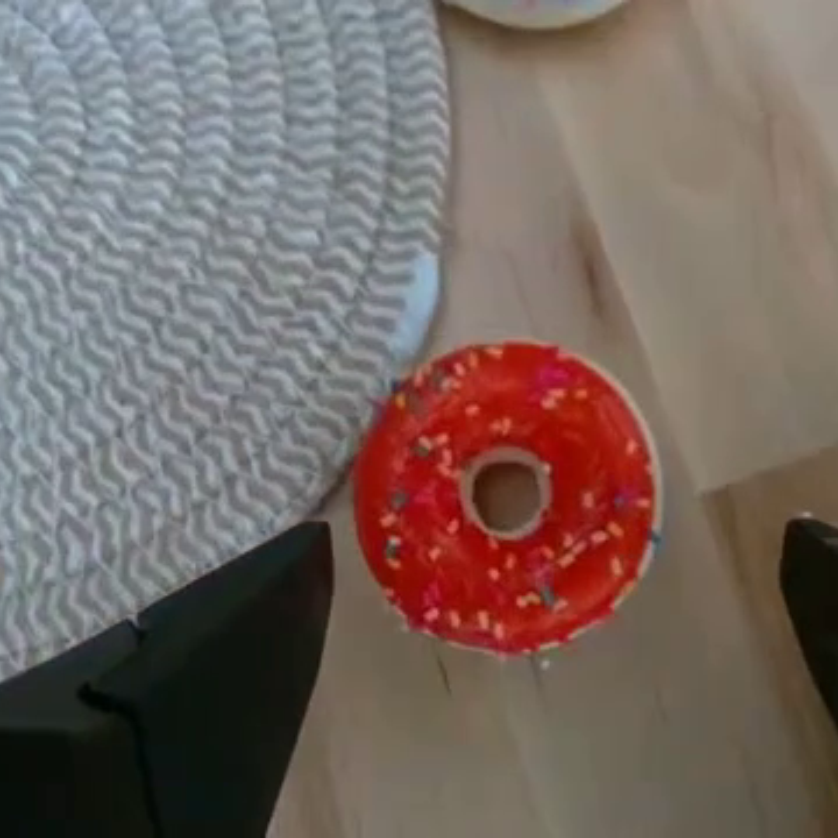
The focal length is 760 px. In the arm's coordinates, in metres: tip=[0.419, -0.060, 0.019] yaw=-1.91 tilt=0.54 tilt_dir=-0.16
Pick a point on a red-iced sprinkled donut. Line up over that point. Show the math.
Red-iced sprinkled donut: at (508, 403)
Where the gripper would land: (572, 551)
Gap right in the picture ≈ -0.010 m
Gap up in the picture ≈ 0.023 m
Picture right, in the arm's axes = (cos(yaw), sin(yaw)) = (cos(-1.91), sin(-1.91)) = (-0.333, -0.943)
Picture up, in the arm's axes = (-sin(yaw), cos(yaw)) = (0.943, -0.333)
Move = gap right × picture right + gap up × picture up = -0.010 × (-0.333, -0.943) + 0.023 × (0.943, -0.333) = (0.025, 0.002) m
Target = tip + move = (0.419, -0.060) + (0.025, 0.002) = (0.444, -0.058) m
Length of the move = √(0.025² + 0.002²) = 0.025 m
Already lined up (within 0.02 m)? 0.025 ≥ 0.02, so no
